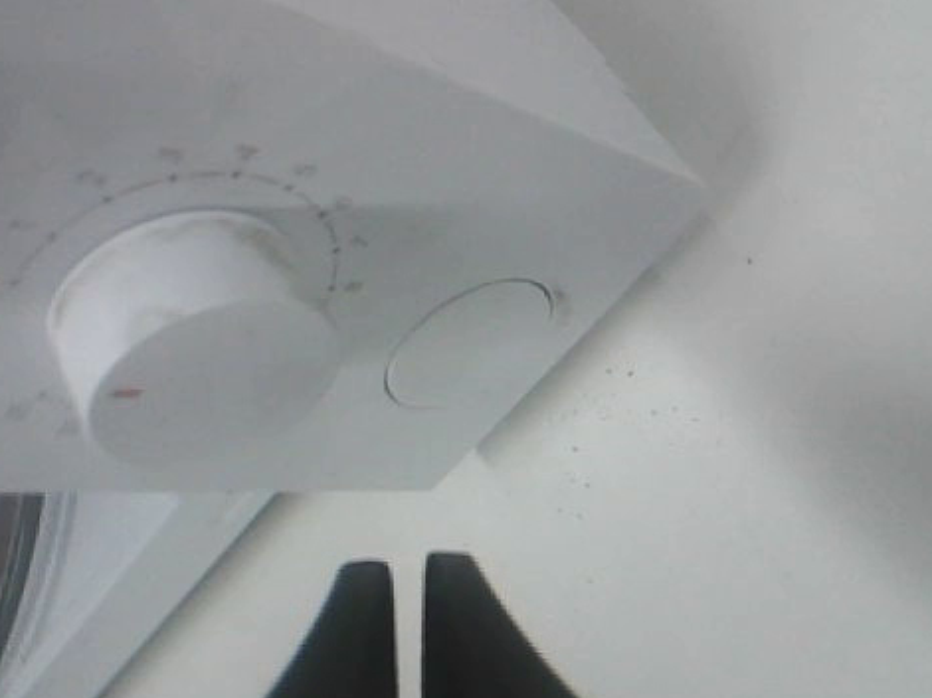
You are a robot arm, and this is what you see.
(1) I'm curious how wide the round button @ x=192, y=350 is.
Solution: roughly 31 millimetres
